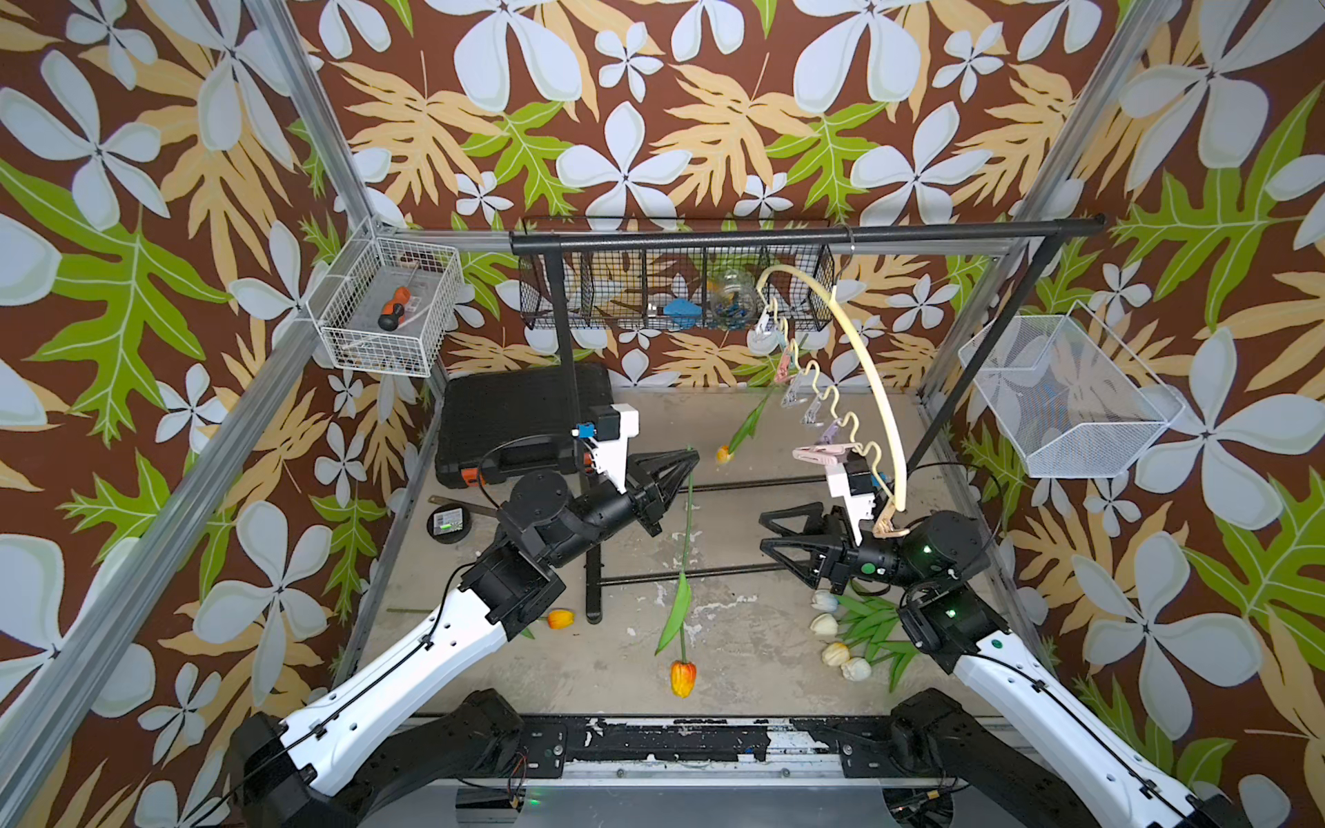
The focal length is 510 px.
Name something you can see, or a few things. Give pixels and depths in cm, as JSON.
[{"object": "black base rail", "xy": [456, 748], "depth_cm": 58.5}, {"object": "clear plastic jar", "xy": [734, 302], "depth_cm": 98.9}, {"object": "round black digital scale", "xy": [455, 524], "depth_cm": 97.6}, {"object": "red black screwdriver", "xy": [393, 314], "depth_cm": 81.3}, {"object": "white mesh basket", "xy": [1072, 399], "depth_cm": 82.6}, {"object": "blue object in basket", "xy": [681, 311], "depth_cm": 96.5}]
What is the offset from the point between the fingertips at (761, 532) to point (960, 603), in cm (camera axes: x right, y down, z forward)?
21.1, 7.0, -5.3
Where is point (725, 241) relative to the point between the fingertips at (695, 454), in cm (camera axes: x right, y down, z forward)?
2.4, -21.9, -8.9
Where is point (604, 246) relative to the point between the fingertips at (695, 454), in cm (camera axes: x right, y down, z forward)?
-9.9, -21.1, -9.6
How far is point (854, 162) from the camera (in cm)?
85.5
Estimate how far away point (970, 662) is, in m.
0.518
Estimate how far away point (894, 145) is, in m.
0.837
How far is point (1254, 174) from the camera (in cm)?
57.3
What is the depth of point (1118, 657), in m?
0.738
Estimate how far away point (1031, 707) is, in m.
0.477
